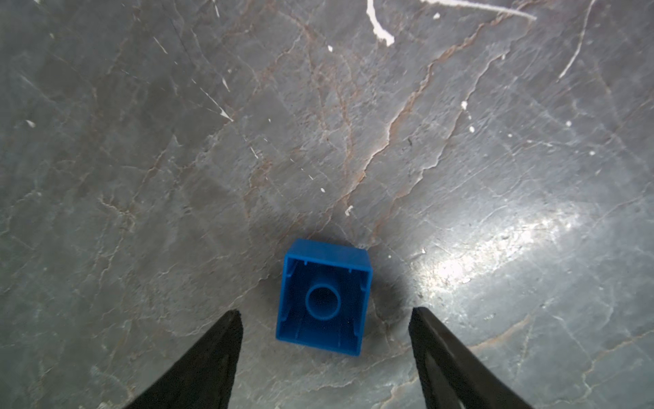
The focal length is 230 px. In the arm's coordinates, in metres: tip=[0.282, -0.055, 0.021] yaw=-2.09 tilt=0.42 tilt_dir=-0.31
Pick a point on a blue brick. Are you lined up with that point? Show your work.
Blue brick: pixel (324, 298)
Going straight down, the gripper lands at: (326, 325)
Error right in the image ≈ 0.000 m
Error up in the image ≈ 0.013 m
Image right, in the arm's axes = (cos(yaw), sin(yaw)) = (cos(-2.09), sin(-2.09)) = (-0.496, -0.868)
Image up, in the arm's axes = (-sin(yaw), cos(yaw)) = (0.868, -0.496)
Move = error right × image right + error up × image up = 0.000 × (-0.496, -0.868) + 0.013 × (0.868, -0.496) = (0.011, -0.006) m
Goal = tip + move = (0.282, -0.055) + (0.011, -0.006) = (0.293, -0.061) m
Length of the move = √(0.011² + (-0.006)²) = 0.013 m
Lined up (within 0.02 m)? 0.013 < 0.02, so yes
